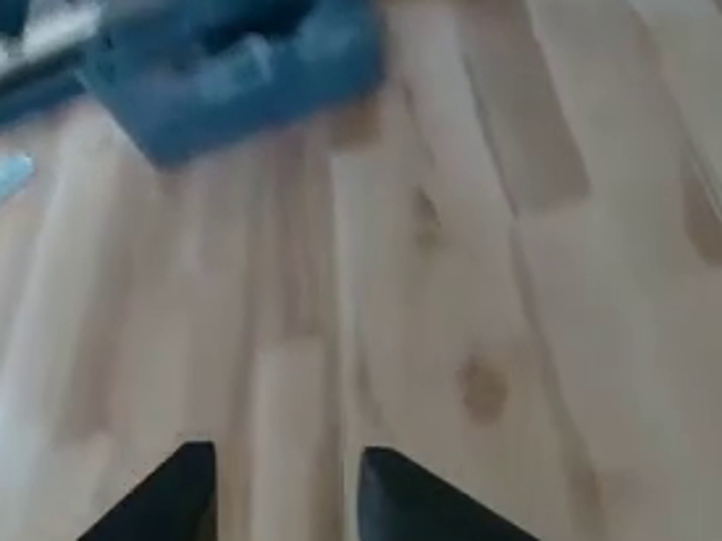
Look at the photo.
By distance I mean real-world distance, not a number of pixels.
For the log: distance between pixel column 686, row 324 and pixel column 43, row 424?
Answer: around 32.9 centimeters
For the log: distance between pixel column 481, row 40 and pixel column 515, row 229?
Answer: around 17.6 centimeters
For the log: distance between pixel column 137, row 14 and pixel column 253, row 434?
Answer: around 39.4 centimeters
